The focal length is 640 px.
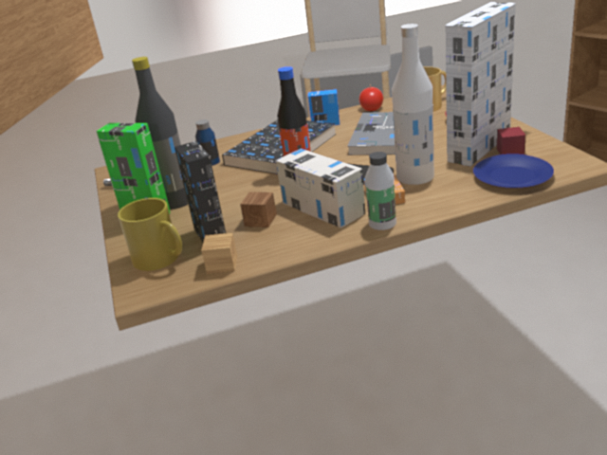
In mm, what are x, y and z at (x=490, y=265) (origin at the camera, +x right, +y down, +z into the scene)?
(681, 140, 2315)

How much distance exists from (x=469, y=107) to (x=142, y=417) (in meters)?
1.286

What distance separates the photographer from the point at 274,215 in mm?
1215

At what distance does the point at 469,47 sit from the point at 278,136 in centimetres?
50.5

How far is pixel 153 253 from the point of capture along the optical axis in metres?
1.091

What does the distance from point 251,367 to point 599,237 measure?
139.0 cm

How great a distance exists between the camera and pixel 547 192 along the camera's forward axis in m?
1.185

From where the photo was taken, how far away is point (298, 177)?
1187 mm

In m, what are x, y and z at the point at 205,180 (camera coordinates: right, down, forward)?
(-0.168, -0.080, 1.088)

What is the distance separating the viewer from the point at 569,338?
1.937 metres

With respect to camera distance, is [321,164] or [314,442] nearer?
[321,164]

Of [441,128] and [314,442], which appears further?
[314,442]

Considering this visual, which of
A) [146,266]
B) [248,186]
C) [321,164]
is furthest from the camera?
[248,186]

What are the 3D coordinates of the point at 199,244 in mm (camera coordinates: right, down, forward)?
(-190, 30, 1167)

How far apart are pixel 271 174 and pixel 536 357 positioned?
3.394 ft

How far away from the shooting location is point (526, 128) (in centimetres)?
143.8

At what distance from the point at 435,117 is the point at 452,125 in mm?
286

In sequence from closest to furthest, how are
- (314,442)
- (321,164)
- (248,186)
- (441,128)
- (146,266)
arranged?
1. (146,266)
2. (321,164)
3. (248,186)
4. (441,128)
5. (314,442)

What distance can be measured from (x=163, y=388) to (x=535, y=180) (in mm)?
1300

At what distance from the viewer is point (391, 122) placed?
1508mm

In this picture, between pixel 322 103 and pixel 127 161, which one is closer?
pixel 127 161

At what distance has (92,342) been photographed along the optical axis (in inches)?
87.05

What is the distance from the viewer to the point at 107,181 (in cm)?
142.3
